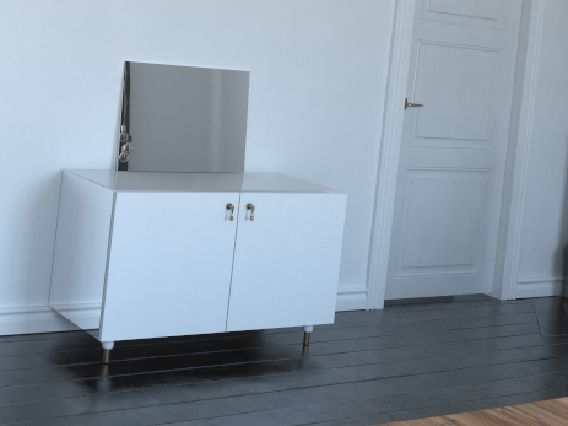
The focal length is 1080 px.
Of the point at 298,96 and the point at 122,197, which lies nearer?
the point at 122,197

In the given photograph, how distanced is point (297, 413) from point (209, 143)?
1.48 m

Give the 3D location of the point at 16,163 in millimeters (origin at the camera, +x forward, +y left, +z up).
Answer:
(4755, 1174, 214)

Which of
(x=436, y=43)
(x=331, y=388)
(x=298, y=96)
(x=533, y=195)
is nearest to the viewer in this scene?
(x=331, y=388)

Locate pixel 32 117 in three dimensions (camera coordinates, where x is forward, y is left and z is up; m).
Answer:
(4.75, 1.11, 0.42)

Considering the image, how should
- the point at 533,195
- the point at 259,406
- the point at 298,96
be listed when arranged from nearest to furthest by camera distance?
the point at 259,406, the point at 298,96, the point at 533,195

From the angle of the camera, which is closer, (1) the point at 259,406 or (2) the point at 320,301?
(1) the point at 259,406

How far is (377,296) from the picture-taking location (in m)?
6.08

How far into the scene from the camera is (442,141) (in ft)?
20.6

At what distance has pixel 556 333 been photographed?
19.8 ft

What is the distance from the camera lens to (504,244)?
21.7 feet

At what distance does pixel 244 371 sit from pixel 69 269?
0.87 meters

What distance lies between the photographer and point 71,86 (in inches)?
190

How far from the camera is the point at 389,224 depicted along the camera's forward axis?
19.8 feet

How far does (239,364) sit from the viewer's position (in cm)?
487

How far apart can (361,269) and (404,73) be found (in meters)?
1.09

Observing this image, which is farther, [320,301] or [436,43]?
[436,43]

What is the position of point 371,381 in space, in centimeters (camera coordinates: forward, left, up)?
(485, -37, -71)

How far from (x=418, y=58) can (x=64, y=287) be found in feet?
7.94

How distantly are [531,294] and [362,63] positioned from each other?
1.99 meters

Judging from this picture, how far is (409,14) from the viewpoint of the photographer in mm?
5839

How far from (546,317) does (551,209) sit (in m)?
0.78

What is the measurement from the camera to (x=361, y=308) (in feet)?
19.8
